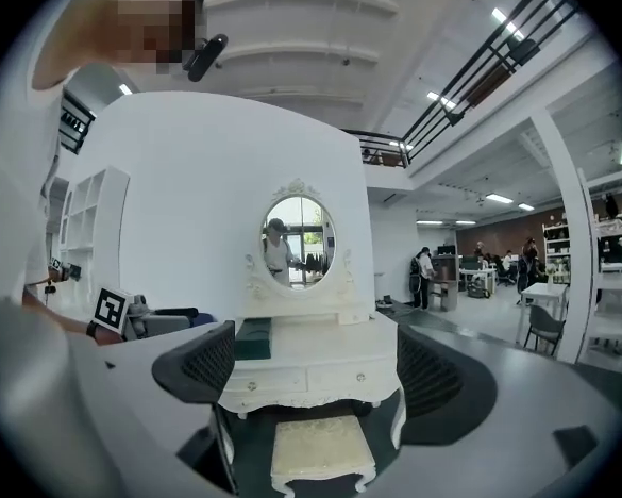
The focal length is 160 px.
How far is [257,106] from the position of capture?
0.957 m

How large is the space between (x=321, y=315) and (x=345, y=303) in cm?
15.6

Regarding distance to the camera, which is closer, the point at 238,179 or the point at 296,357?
the point at 296,357

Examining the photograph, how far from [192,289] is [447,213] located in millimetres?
6387

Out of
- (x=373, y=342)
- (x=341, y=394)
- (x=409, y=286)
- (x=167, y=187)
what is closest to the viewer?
(x=341, y=394)

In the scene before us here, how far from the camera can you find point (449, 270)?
323.8 centimetres

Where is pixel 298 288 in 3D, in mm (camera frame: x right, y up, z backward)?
(-75, -234, -921)

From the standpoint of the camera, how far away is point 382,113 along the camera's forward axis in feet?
10.915

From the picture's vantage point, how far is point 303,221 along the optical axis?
0.967m

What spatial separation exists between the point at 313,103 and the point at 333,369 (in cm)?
575.0

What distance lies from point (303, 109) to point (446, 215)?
18.359ft

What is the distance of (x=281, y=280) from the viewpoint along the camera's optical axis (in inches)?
36.40

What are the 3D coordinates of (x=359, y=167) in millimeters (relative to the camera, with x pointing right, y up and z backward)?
(342, 567, -1018)

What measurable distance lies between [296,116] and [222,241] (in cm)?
103.9

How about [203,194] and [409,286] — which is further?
[409,286]

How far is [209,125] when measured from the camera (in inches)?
35.29

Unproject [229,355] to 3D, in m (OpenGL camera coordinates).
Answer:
(-0.046, -0.060, -0.074)

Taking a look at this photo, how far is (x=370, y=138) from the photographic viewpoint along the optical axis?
115.14 inches

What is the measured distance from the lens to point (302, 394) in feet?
1.601

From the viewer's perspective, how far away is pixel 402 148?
2973 millimetres

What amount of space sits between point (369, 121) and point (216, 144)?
485.3cm

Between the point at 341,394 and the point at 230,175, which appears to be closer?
the point at 341,394

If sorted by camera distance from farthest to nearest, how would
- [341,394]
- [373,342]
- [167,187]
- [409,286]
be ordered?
1. [409,286]
2. [167,187]
3. [373,342]
4. [341,394]
